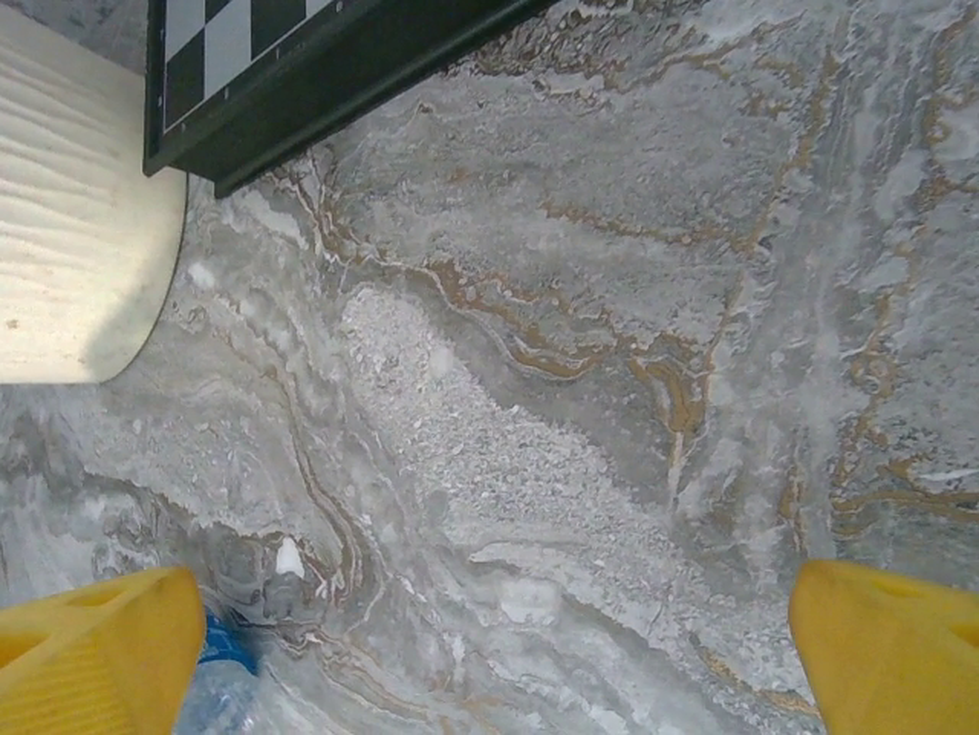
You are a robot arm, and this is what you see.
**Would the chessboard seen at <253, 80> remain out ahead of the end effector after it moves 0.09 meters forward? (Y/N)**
Y.

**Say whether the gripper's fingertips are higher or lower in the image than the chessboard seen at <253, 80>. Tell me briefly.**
In the image, the gripper's fingertips appear lower than the chessboard seen at <253, 80>.

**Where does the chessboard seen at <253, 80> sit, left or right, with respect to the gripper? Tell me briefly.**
Hmm, left.

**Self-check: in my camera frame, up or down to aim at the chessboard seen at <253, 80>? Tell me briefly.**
Up, in the camera frame.

